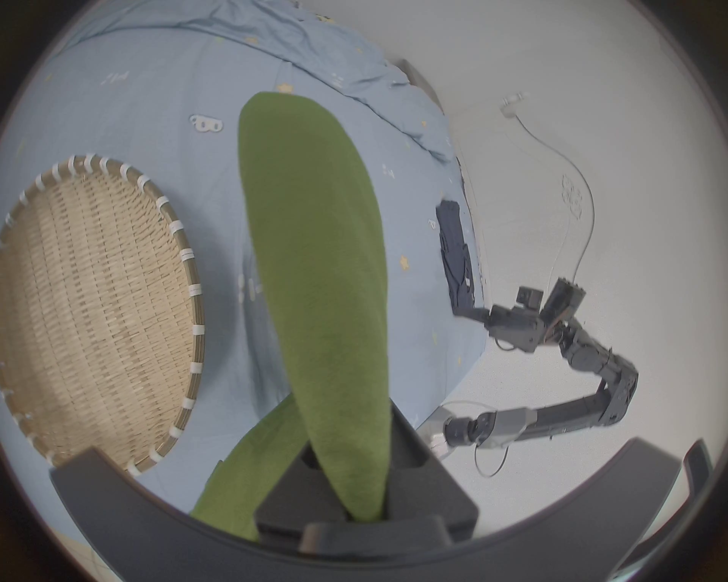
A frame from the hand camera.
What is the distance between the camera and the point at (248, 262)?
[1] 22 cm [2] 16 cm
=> 1
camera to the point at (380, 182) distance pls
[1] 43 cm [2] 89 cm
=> 1
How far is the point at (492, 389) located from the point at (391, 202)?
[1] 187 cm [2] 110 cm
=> 2
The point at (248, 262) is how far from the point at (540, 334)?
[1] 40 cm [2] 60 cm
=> 1
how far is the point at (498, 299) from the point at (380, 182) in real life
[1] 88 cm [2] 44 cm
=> 1
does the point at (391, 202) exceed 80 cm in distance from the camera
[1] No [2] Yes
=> 1
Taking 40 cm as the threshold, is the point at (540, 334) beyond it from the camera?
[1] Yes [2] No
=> 2
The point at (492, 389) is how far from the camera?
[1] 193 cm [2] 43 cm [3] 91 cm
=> 3
